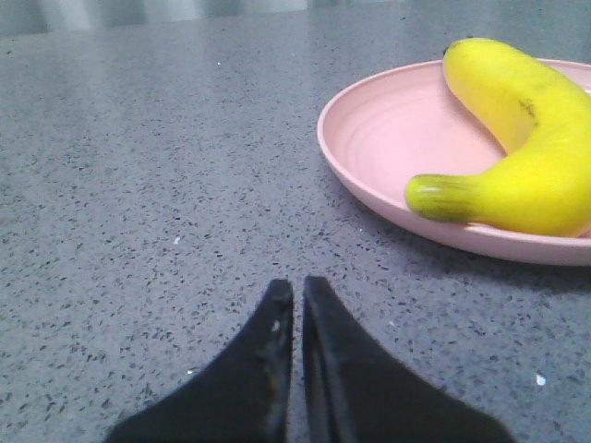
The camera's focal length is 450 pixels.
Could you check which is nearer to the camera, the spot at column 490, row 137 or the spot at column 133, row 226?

The spot at column 133, row 226 is nearer.

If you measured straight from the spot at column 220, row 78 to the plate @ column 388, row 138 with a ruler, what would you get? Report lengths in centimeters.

About 19.6 cm, straight-line.

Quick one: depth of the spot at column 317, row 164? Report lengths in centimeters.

The depth is 27.2 cm.

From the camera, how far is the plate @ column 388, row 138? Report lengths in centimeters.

Roughly 28.6 cm.

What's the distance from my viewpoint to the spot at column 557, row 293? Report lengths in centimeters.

It's roughly 17.9 cm from the lens.

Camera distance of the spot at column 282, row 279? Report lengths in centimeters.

The spot at column 282, row 279 sits about 19.5 cm away.

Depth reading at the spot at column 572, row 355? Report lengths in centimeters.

I'd say 15.5 cm.

